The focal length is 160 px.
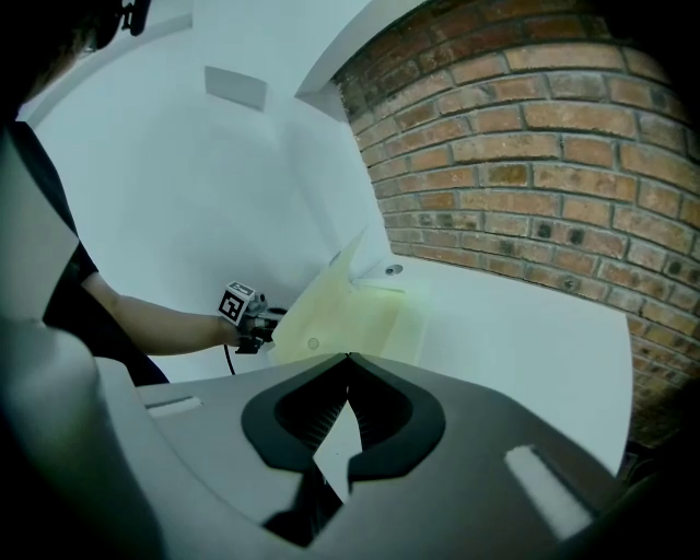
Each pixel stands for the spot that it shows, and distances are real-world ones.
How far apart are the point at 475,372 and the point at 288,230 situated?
0.692 metres

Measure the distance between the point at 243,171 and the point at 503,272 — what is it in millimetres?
871

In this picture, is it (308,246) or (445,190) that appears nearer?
(445,190)

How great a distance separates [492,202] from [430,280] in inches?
10.85

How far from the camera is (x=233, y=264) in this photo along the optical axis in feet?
1.685

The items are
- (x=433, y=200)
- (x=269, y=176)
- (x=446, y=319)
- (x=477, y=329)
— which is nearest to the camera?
(x=477, y=329)

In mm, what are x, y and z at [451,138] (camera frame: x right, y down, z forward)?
(232, -320, 280)

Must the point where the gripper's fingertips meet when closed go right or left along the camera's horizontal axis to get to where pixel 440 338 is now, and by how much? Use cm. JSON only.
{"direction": "right", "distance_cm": 20.7}

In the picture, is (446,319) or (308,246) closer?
(446,319)

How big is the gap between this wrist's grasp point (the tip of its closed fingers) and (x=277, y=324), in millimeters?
270

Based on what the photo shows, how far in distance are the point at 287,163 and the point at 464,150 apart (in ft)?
1.841

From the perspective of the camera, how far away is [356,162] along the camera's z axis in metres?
0.506

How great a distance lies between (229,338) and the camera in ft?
0.977

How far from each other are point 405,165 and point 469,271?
37.0 cm

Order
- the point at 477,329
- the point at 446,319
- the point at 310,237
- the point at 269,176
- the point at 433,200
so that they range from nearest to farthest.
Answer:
the point at 477,329 < the point at 446,319 < the point at 433,200 < the point at 269,176 < the point at 310,237

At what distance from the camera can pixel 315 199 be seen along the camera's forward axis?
48.7 centimetres

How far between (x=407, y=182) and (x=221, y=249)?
2.124 feet

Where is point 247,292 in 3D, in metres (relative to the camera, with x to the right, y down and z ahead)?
(-0.228, 0.037, 0.328)

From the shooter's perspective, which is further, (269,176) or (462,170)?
(269,176)

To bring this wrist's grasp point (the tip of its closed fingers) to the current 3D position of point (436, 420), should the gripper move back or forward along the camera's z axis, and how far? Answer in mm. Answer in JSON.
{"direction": "back", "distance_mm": 63}

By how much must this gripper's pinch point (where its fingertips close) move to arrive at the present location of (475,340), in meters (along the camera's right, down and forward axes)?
(0.269, 0.084, 0.181)

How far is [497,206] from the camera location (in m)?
0.294

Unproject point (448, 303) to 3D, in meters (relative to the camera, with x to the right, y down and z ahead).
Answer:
(0.254, 0.072, 0.390)

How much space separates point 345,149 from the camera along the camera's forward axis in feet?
1.556

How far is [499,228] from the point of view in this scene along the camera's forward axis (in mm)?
316

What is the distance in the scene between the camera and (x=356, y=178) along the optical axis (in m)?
0.526

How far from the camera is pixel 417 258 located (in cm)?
59.5
